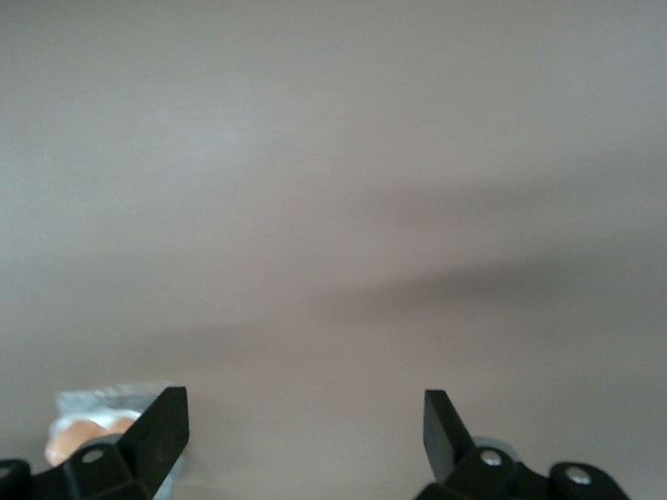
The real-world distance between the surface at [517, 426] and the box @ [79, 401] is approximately 440 mm.
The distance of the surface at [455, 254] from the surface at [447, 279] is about 23 mm.
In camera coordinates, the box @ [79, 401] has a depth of 418 mm.
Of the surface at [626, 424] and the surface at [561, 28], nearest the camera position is the surface at [561, 28].
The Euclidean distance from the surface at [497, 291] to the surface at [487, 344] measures 50 mm.
